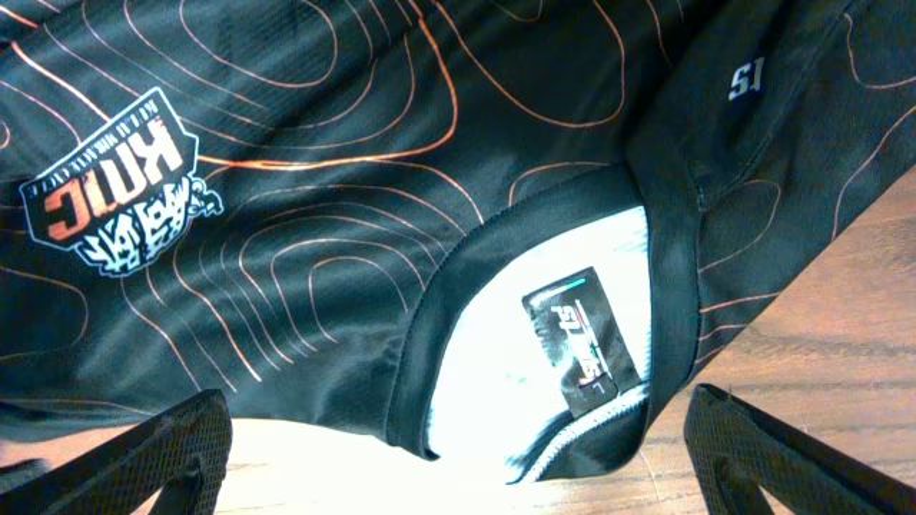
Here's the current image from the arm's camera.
<question>Which way should I jog the tool to line it up with the jersey fabric seen at (291,165), left or right?</question>
<answer>Left.</answer>
<question>Report the distance the jersey fabric seen at (291,165) lies ahead of the fingertips along the gripper's heading. Use inches.</question>
<answer>4.0 inches.</answer>
